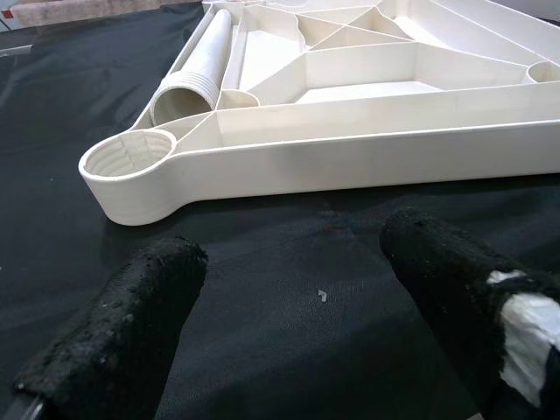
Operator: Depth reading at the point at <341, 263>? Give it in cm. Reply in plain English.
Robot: Looks like 16.9 cm.
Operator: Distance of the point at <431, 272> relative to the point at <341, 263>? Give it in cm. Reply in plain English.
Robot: Somewhere around 9.2 cm.
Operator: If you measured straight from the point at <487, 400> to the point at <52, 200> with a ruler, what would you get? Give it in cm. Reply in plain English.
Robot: Straight line: 25.6 cm.
